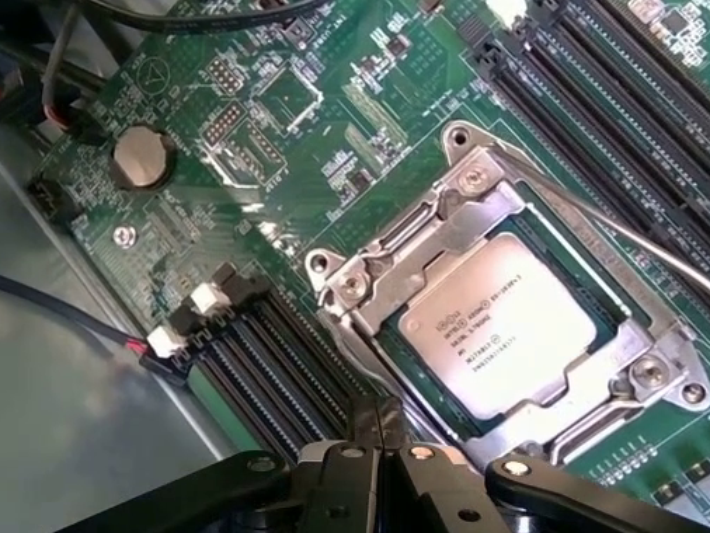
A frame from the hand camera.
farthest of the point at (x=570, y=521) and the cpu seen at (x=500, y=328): The cpu seen at (x=500, y=328)
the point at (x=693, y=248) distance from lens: 147mm
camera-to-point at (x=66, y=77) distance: 191mm
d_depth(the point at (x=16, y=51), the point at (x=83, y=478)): 60mm
